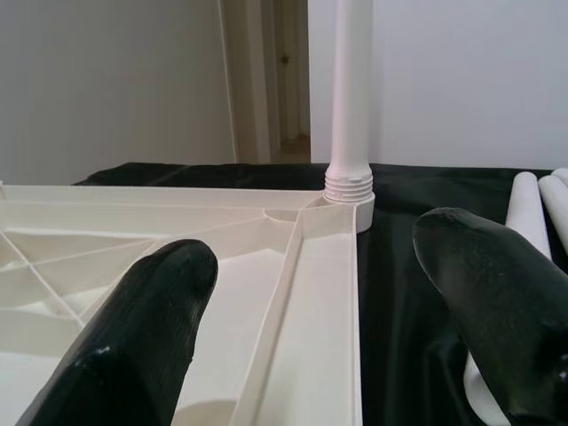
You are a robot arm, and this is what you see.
Input: In terms of distance to the camera, which is greater: point [113, 323] or point [74, 268]?
Output: point [74, 268]
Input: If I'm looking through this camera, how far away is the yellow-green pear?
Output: yellow-green pear not visible
Input: Report the depth value at point [19, 319].
Output: 21.6 centimeters
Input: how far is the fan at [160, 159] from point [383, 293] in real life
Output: no fan visible
